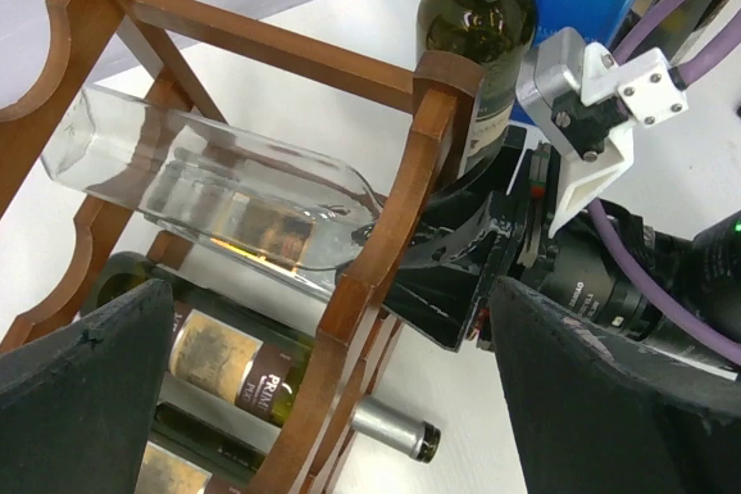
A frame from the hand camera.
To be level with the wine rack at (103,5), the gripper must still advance 8 in.
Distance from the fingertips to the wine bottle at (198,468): 12 in.
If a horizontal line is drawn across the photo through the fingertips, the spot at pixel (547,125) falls above it.
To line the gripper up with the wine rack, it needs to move 5 in left.
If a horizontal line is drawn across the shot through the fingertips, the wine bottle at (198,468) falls below it.
